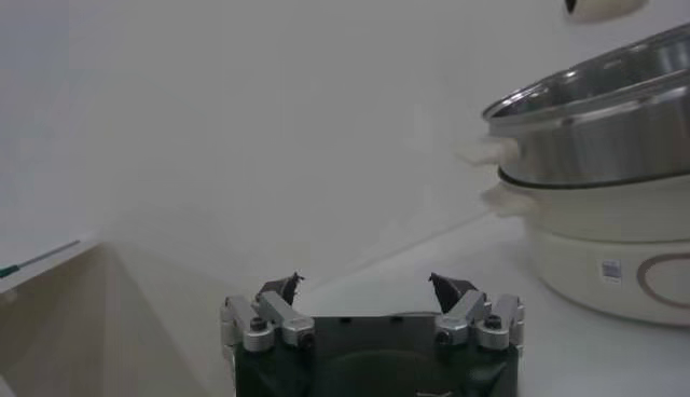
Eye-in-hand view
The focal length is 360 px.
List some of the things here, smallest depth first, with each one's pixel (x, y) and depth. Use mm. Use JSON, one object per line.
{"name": "stainless steel steamer pot", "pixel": [622, 115], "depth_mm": 250}
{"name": "white electric cooker", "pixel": [593, 155], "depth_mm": 274}

